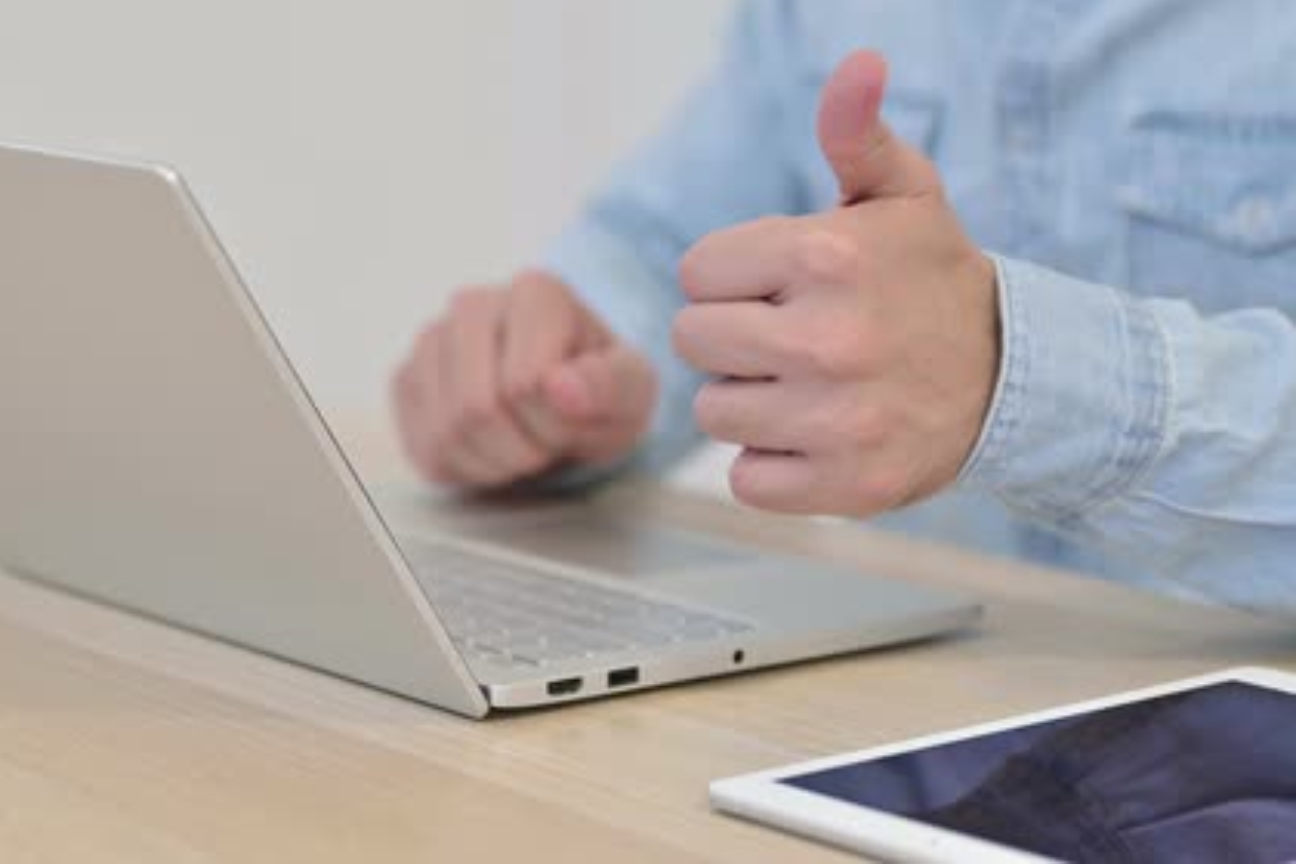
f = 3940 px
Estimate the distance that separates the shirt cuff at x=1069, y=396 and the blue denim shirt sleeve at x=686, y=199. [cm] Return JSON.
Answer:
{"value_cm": 53.0}
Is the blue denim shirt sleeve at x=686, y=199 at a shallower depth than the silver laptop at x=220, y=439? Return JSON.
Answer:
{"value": false}
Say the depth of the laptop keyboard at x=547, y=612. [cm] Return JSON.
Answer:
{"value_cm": 125.5}
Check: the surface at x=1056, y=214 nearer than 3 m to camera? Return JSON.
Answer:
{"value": true}
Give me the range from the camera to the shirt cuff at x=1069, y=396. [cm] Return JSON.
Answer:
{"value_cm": 121.3}
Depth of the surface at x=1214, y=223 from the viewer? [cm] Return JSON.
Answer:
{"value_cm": 148.0}
